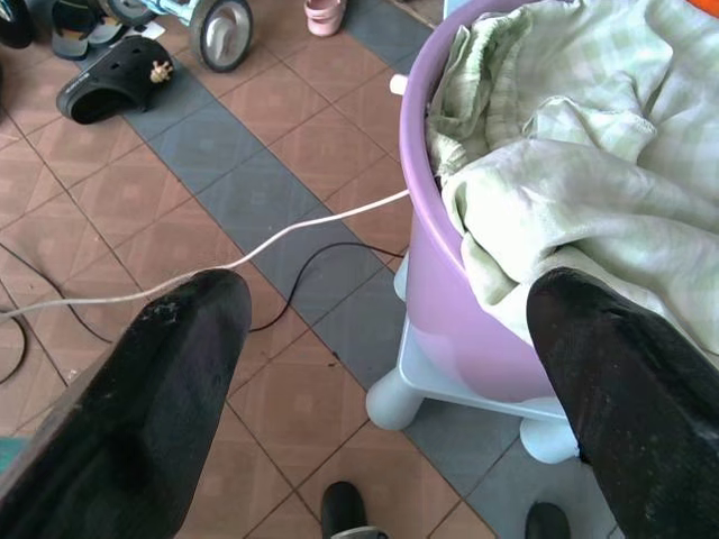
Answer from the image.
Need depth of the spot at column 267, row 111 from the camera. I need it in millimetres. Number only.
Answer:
1028
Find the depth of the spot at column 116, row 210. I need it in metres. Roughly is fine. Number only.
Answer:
0.95
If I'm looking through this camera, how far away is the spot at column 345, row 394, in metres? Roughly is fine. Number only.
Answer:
0.81
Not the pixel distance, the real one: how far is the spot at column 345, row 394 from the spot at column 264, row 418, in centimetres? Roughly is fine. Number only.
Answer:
15
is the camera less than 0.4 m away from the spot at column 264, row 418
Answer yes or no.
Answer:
no
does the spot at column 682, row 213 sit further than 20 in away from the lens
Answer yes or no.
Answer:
no
